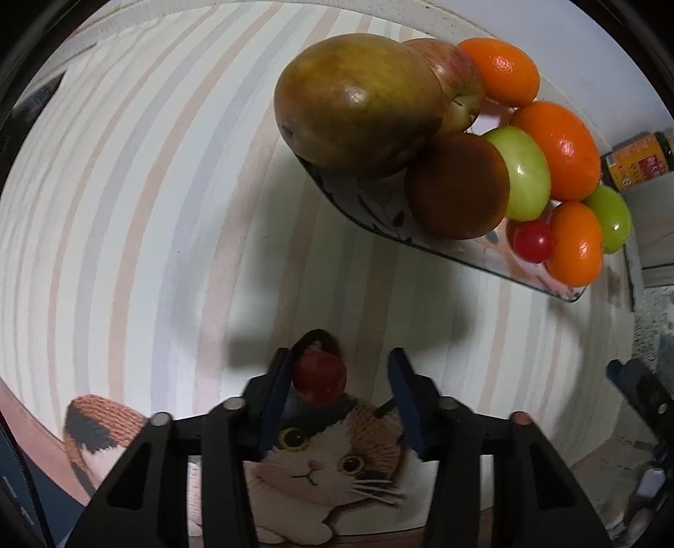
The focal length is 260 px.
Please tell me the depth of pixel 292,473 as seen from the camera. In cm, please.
Maybe 11.7 cm.
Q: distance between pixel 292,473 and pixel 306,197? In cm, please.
I'd say 15.5 cm.
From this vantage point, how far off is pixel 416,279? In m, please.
It's 0.138 m away.
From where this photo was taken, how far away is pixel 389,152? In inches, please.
I'd say 3.1 in.
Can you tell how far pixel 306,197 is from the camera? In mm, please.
The depth is 131 mm.
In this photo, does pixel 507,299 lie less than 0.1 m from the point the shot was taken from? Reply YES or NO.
NO
